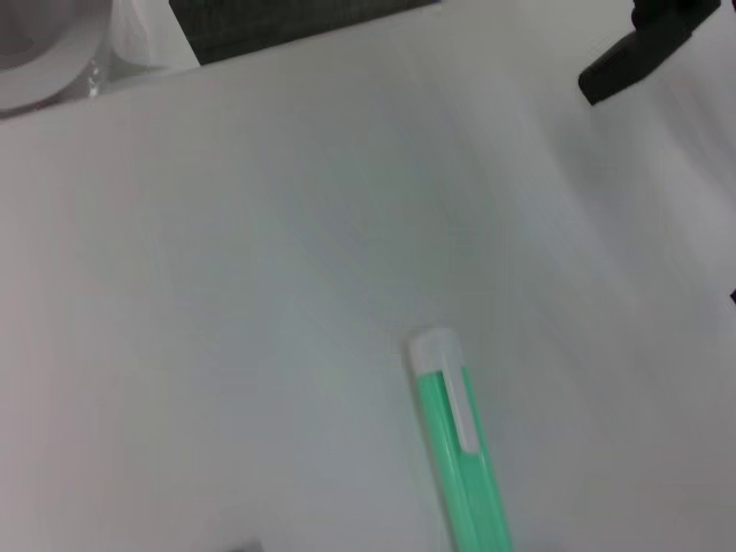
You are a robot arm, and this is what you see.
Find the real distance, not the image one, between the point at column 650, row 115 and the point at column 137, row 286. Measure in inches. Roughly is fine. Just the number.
8
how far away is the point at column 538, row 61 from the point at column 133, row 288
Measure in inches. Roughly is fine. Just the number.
7
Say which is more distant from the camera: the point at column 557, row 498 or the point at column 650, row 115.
point at column 650, row 115
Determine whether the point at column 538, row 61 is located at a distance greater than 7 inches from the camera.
yep
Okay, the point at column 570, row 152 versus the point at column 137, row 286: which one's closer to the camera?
point at column 137, row 286
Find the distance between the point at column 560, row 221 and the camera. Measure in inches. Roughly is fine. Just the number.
10
